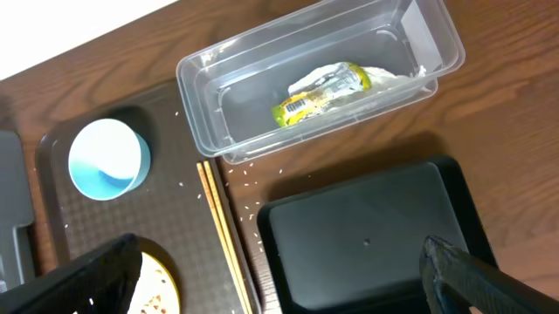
* **true width of the light blue bowl:** 12 cm.
* **the light blue bowl distance to camera:** 46 cm.
* **measured distance the black tray near [160, 212] to the light blue bowl near [109, 157]:** 12 cm.
